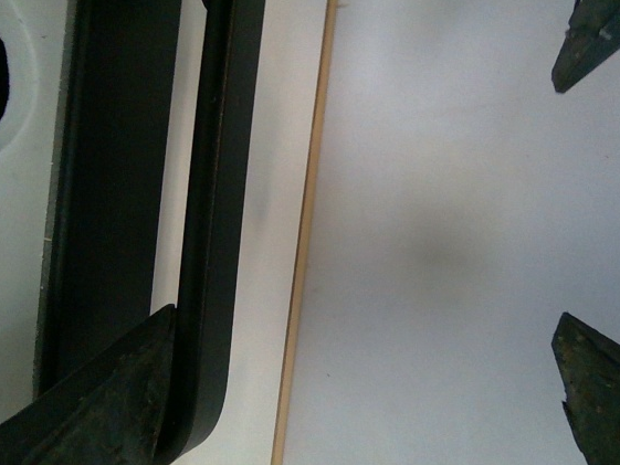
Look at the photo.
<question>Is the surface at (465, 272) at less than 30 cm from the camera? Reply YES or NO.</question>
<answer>YES</answer>
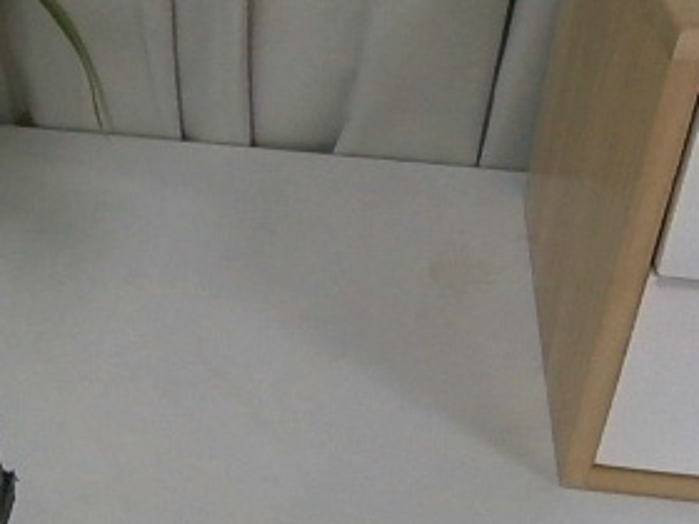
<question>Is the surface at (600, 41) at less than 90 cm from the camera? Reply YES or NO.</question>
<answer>YES</answer>
